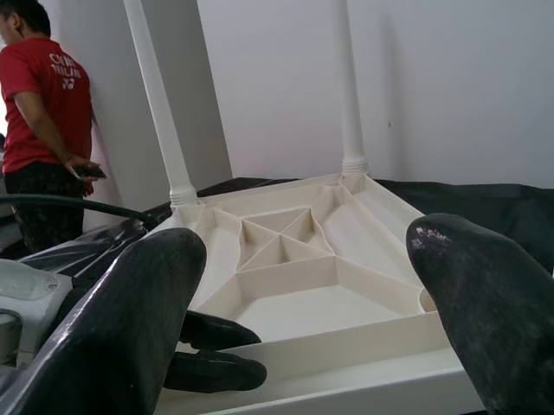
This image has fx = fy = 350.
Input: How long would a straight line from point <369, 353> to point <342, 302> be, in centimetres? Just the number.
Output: 7.3
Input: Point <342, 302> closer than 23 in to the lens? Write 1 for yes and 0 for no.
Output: 1
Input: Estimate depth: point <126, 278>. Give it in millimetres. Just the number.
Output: 67
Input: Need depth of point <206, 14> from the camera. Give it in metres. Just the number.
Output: 0.906
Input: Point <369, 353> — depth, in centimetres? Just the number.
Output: 22.4
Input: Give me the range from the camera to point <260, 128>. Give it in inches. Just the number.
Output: 34.4
